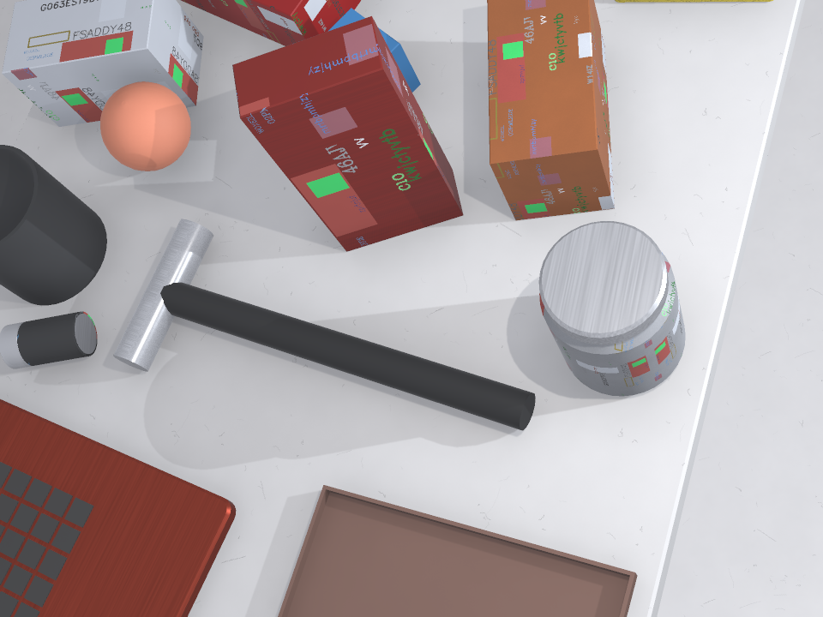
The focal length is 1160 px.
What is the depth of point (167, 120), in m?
0.845
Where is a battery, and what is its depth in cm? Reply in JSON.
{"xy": [48, 340], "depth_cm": 82.4}
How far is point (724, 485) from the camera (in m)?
1.519
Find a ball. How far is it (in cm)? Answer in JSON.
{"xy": [145, 126], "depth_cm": 83.8}
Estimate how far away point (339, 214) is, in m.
0.770
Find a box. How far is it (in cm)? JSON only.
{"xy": [549, 107], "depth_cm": 71.9}
